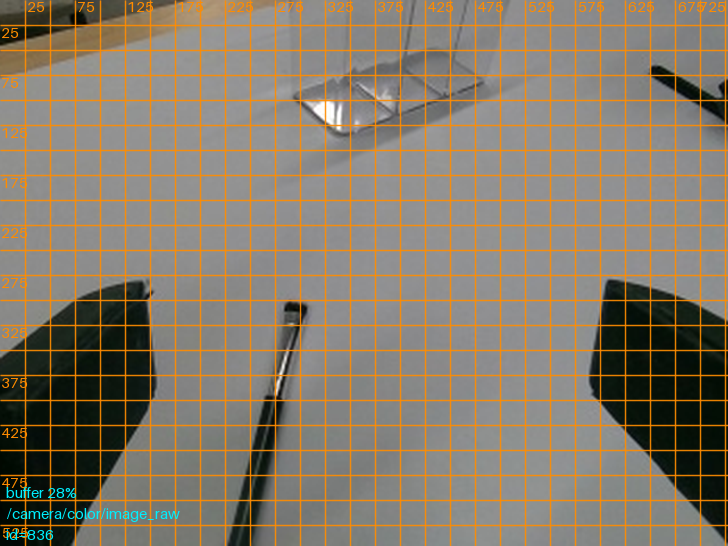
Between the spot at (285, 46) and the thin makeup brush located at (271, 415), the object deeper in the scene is the spot at (285, 46).
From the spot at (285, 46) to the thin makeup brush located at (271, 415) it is 29.1 cm.
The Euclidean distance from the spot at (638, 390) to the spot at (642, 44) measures 42.1 cm.
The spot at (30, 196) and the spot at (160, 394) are 14.4 cm apart.
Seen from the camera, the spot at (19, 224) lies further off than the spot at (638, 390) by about 14.5 cm.
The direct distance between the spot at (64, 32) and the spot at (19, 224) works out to 25.3 cm.
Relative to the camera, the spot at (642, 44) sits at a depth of 41.1 cm.
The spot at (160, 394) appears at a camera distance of 18.3 cm.
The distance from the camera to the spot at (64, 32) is 39.1 cm.
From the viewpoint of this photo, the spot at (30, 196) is 24.3 cm away.
